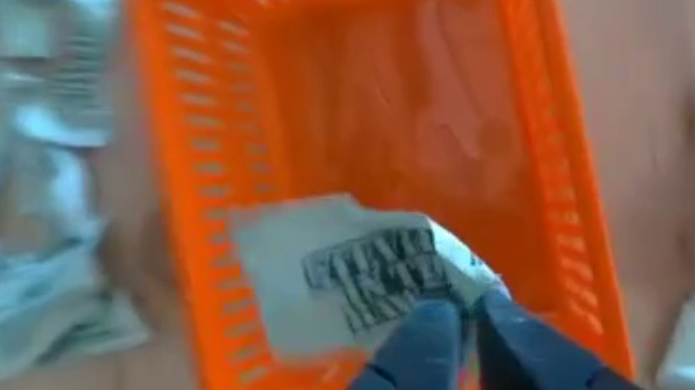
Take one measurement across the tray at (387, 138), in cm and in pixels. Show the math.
Real size: about 11.2 cm
Endpoints: (163, 182), (580, 101)
Size in the image = sqrt((580 - 163)^2 + (182 - 101)^2) = 425 px
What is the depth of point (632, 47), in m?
0.196
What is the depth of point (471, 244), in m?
0.204
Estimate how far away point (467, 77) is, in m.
0.204
